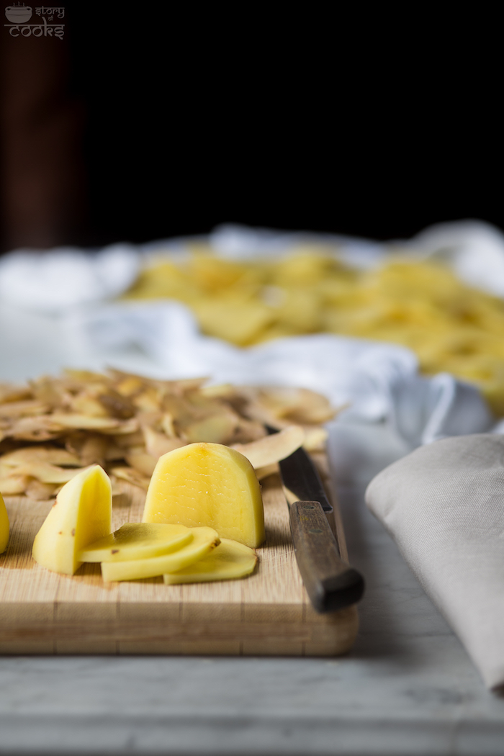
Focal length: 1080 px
[request] How wide should I open the fingers to get around the knife in cm? Answer in JSON.
[reply] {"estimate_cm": 2.2}
[request] Any idea how wide the halved potato near 207,492 is in cm? Answer in JSON.
[reply] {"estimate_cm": 6.1}
[request] What is the true length of the sliced potato near 163,561, not its size in pixels in cm? Answer in JSON.
[reply] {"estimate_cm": 5.9}
[request] camera to the halved potato near 207,492 distance pls
(Unit: cm) Answer in JSON.
[reply] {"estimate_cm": 56.4}
[request] Depth reading at the knife in cm? Answer in JSON.
[reply] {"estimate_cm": 53.5}
